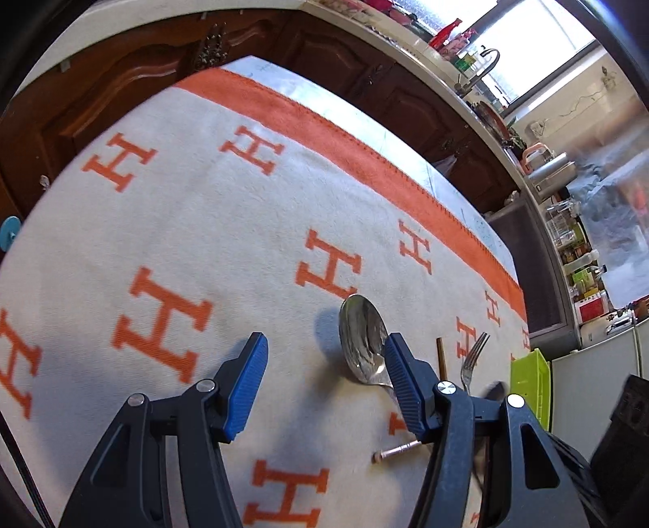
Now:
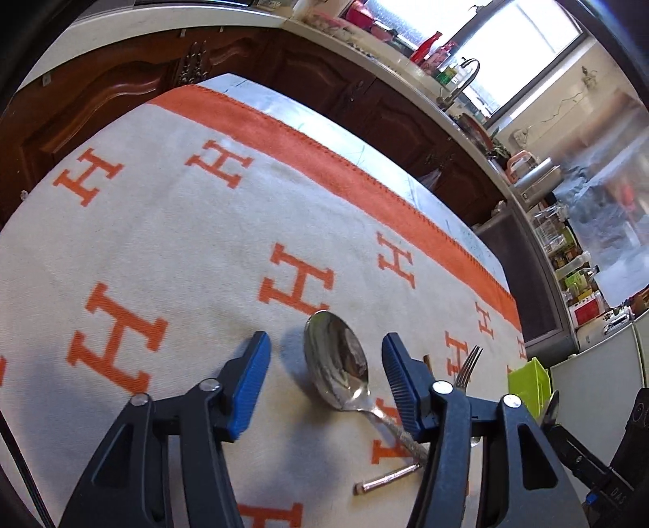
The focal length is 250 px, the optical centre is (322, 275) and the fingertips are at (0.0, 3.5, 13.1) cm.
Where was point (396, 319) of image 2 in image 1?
[413, 304]
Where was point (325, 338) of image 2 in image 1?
[357, 318]
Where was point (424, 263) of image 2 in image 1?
[440, 251]
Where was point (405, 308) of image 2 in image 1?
[422, 293]
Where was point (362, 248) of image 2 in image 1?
[385, 235]
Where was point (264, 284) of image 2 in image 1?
[300, 268]
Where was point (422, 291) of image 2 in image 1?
[437, 277]
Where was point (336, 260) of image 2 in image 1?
[362, 246]
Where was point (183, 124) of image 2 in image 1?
[213, 109]
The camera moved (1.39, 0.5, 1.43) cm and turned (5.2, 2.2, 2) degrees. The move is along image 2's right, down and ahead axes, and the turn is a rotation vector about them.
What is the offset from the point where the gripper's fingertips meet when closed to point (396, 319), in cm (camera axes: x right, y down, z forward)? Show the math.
In image 1: (413, 304)
Lens distortion: too large to triangulate
Estimated depth ≈ 18.5 cm
Right of the camera ≈ 5.6 cm
Down from the camera ≈ 3.4 cm
Offset = (right, down, depth) − fingertips = (5.6, 3.4, 18.5) − (0.0, 3.5, 13.1) = (5.6, -0.1, 5.4) cm
Is that point where the fingertips would close? no
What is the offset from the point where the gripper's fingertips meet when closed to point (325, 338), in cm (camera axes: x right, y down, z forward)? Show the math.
In image 1: (357, 318)
Lens distortion: small
Corrected for the turn = (357, 318) rotated by (-5.2, -2.2, -2) degrees = (350, 340)
Shift in x = 350 − 325 = 25 px
Pixels from centre = 350 − 322 = 28 px
Depth = (focal length × move right − pixels from centre × move ahead) / shift = (250 × 1.39 − 28 × 1.43) / 25 = (347.5 − 40.04) / 25 = 307.46 / 25 = 12.3 cm
Right of the camera = (x − centre x) × depth / focal length = (325 − 322) × 12.3 / 250 = 0.1 cm
Down from the camera = (y − centre y) × depth / focal length = (338 − 275) × 12.3 / 250 = 3.1 cm
Offset = (right, down, depth) − fingertips = (0.1, 3.1, 12.3) − (0.0, 3.5, 13.1) = (0.1, -0.4, -0.8) cm
Is that point where the fingertips would close? yes
